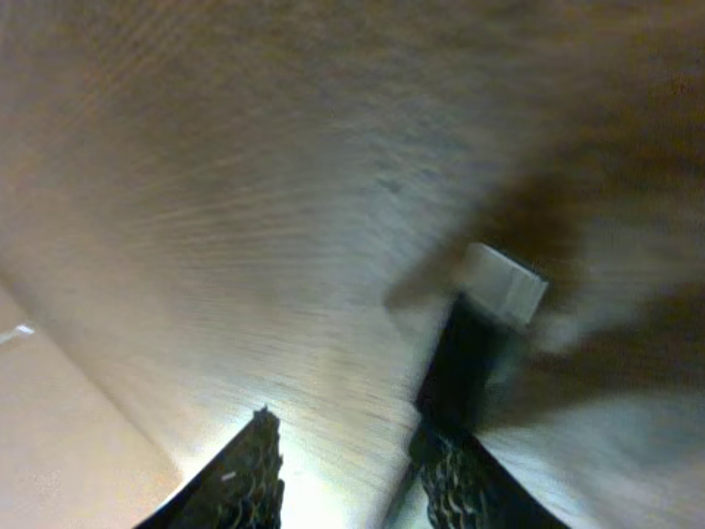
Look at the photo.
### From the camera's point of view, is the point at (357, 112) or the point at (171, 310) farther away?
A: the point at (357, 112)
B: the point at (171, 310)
B

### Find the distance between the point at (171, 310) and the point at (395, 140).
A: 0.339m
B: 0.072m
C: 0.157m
C

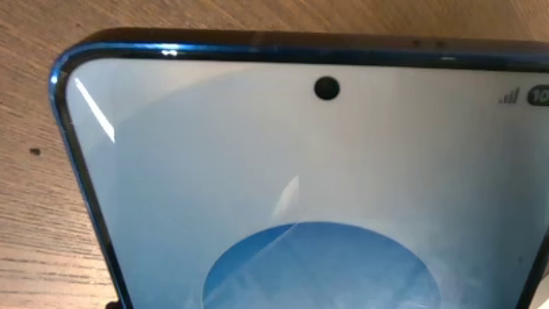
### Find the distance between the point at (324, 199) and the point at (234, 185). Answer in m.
0.014m

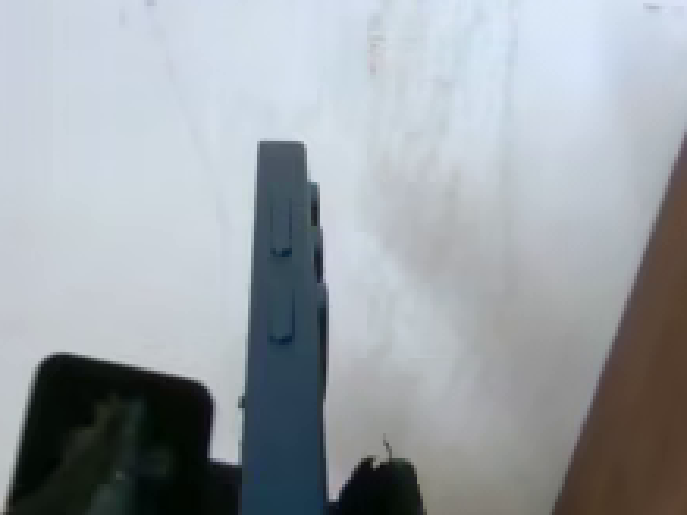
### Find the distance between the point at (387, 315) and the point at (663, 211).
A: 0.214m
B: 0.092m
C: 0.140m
C

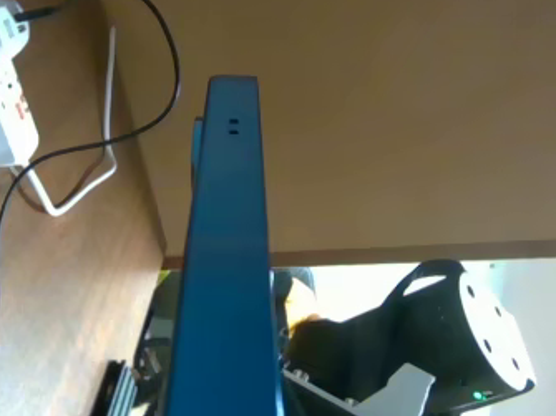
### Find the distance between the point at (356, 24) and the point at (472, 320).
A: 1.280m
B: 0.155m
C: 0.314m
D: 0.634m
D

